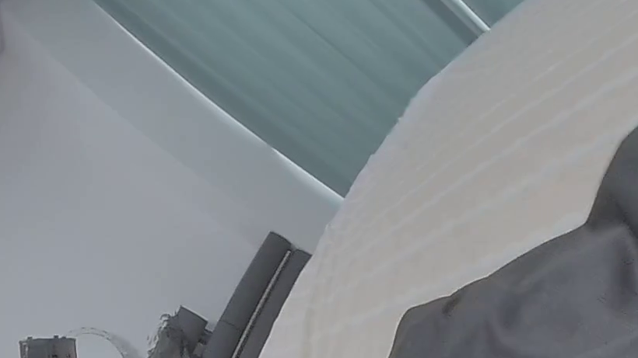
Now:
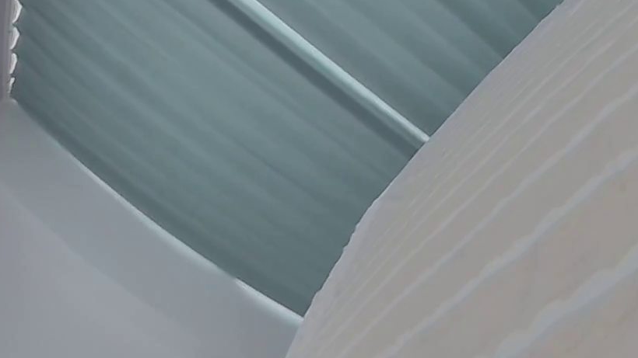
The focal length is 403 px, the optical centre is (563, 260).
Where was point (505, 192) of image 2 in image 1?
[612, 45]
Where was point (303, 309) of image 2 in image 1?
[343, 180]
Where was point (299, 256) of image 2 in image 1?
[343, 133]
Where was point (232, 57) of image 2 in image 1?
out of view
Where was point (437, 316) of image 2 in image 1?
[556, 122]
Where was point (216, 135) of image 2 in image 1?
[274, 7]
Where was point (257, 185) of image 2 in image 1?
[310, 58]
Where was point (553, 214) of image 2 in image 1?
out of view
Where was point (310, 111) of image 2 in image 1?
out of view
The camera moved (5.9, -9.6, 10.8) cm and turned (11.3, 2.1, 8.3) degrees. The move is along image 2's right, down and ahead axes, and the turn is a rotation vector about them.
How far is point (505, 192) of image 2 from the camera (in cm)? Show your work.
In image 1: (612, 45)
Lens distortion: too large to triangulate
Depth by eye ≈ 34.2 cm
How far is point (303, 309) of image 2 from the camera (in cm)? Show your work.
In image 1: (343, 180)
Lens distortion: too large to triangulate
Depth by eye ≈ 219.6 cm
